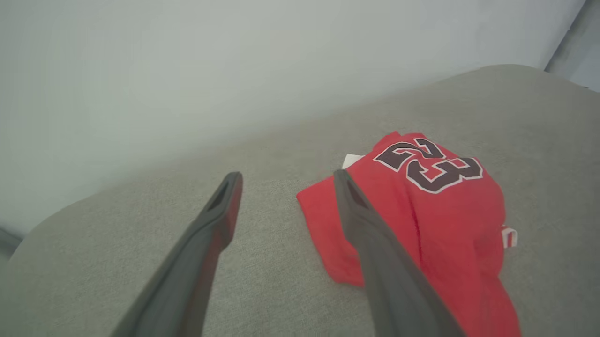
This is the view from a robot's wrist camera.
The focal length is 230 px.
How far is the garment at (422, 220) from me, looking through this camera in centimeters? No need to be exact.
20
The point at (448, 229) and the point at (551, 51): which one is nearer to the camera?
point at (448, 229)
Let me know the depth of the point at (116, 259). [centimeters] No need to be exact.
28
Please compare the point at (423, 25) and the point at (131, 210) and say which is nearer to the camera.
point at (131, 210)
What's the distance to the point at (108, 114) from the camera position in centimeters? No need to be exact.
45
From where this photo was taken, how far away is the point at (363, 206) in centimeters? No need to be exact.
8
